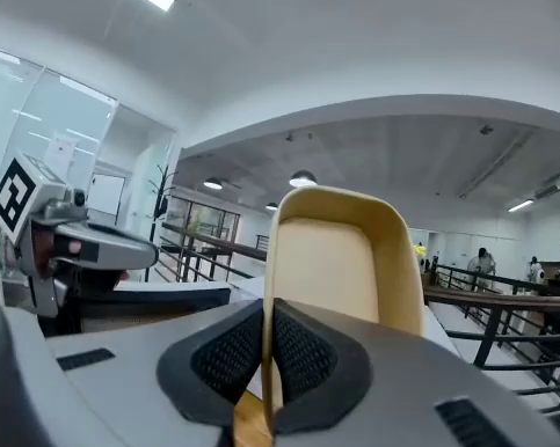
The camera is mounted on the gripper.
Checking: how far is point 164,193 from my camera right now? Don't use digits. Answer: One hundred ninety-two centimetres
How far does point 245,136 lie from the point of view of this shot? Don't use digits. Answer: One hundred sixty-nine centimetres
From the camera's point of view, which is nearer: point 317,67 or point 136,302? Answer: Point 136,302
